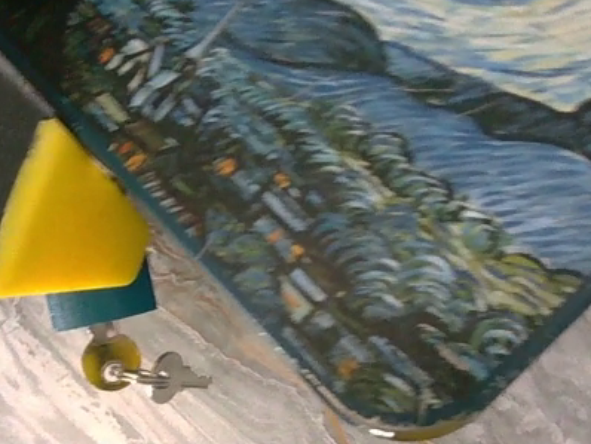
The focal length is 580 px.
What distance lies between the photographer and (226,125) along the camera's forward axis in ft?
0.354

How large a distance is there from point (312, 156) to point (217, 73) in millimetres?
25

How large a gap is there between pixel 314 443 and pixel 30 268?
0.327 feet

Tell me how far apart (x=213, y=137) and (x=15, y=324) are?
5.00 inches

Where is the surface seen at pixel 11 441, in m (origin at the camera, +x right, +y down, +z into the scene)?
(-0.095, 0.073, 0.181)

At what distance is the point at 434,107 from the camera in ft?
0.332

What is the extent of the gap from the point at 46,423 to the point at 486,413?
137 mm

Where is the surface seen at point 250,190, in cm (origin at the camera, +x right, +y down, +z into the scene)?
(-0.8, -0.5, 10.4)

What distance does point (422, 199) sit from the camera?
0.098 m

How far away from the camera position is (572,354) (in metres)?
0.160

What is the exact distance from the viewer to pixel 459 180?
0.098 meters

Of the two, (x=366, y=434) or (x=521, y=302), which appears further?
(x=366, y=434)

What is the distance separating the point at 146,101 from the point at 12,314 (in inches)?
4.69

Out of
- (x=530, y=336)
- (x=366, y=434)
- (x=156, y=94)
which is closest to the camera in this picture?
(x=530, y=336)

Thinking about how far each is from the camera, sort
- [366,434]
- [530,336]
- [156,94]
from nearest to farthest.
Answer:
[530,336] < [156,94] < [366,434]

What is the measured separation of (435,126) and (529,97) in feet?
0.050

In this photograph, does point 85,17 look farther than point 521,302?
Yes

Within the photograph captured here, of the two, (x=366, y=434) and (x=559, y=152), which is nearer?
(x=559, y=152)

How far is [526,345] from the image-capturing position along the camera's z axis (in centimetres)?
9.0

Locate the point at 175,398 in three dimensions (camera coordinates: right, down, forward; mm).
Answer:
(-37, 55, 175)

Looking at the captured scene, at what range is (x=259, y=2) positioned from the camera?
0.112m

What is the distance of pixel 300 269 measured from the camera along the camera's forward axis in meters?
0.099

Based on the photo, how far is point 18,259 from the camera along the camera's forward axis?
101mm
